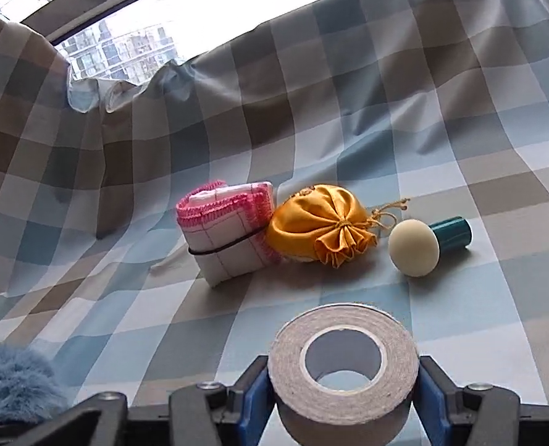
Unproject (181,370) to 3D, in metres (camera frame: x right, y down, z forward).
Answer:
(-0.065, 0.098, 0.298)

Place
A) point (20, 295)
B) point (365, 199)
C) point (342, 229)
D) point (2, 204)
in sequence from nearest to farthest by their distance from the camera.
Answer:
point (342, 229) → point (365, 199) → point (20, 295) → point (2, 204)

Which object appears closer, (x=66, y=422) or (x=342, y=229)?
(x=66, y=422)

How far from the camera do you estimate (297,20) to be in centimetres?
58.7

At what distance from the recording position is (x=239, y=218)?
14.08 inches

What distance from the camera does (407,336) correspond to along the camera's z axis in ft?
0.40

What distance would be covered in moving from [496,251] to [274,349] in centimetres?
22.1

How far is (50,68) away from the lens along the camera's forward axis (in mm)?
687

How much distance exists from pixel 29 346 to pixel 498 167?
492 millimetres

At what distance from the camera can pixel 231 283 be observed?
0.38 metres

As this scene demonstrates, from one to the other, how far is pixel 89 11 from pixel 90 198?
451 mm

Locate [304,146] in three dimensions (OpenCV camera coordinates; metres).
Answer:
(0.036, -0.094, 0.557)

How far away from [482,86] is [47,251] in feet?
2.05

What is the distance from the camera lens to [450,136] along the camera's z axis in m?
0.47

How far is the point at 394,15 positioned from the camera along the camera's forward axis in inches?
21.37

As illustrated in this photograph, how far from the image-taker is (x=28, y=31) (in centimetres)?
66.7

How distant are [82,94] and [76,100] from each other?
0.057ft

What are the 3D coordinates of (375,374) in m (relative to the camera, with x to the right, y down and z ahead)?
(0.028, 0.043, 0.126)

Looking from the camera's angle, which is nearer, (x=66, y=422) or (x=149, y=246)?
(x=66, y=422)

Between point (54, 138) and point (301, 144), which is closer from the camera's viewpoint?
point (301, 144)

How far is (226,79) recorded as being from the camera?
0.62m

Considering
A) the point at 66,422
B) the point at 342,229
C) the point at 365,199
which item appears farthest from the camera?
the point at 365,199

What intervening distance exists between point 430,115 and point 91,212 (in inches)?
19.09
